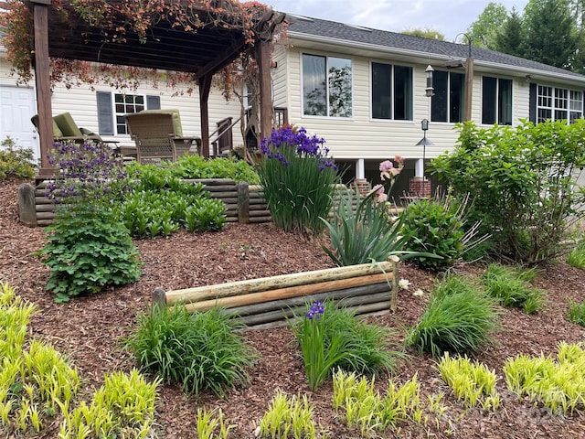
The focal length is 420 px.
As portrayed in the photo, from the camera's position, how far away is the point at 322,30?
33.0 ft

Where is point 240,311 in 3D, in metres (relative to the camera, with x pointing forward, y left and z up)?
(2.54, 0.31, -0.56)

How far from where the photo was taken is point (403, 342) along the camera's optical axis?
2.68 meters

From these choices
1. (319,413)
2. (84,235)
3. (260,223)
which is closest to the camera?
(319,413)

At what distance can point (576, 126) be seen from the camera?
437 cm

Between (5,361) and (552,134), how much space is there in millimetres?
5000

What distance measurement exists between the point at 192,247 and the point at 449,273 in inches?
90.4

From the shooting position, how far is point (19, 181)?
5.31 meters

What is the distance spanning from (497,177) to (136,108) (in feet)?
28.2

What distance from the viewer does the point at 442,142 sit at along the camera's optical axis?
11.8 meters

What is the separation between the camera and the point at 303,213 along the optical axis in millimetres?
3975

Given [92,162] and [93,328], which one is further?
[92,162]

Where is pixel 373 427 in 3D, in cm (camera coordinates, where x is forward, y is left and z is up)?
(194, -37, -96)

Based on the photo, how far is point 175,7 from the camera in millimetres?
4906

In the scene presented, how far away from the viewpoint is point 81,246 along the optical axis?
2641 millimetres

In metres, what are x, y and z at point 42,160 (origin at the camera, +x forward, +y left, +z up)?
(4.36, 2.59, 0.61)

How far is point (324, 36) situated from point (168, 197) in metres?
6.59

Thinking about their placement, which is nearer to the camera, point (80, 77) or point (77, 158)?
point (77, 158)

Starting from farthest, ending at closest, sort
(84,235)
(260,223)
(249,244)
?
(260,223)
(249,244)
(84,235)

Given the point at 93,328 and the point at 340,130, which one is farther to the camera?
the point at 340,130

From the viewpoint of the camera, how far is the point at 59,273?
2.72m

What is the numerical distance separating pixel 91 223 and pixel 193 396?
53.8 inches

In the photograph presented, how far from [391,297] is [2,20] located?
567cm
